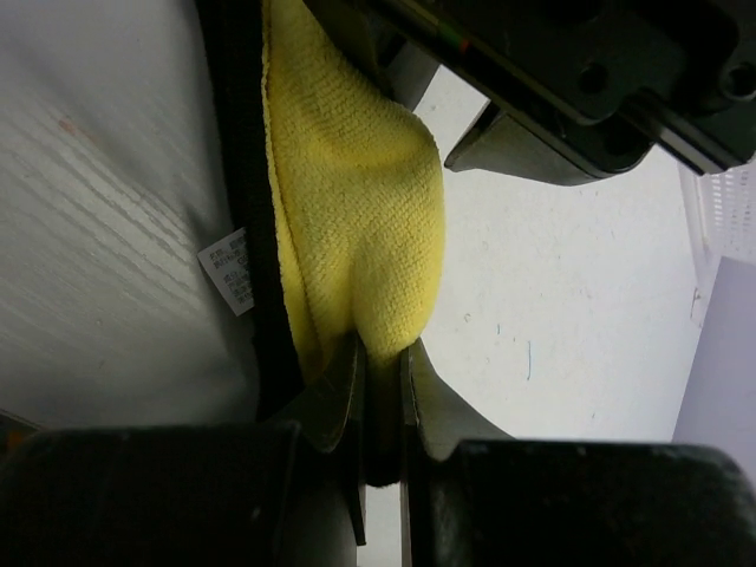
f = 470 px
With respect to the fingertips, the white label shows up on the left side of the frame.
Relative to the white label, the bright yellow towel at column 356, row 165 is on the right in the image.
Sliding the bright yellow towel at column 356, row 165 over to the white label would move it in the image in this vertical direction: down.
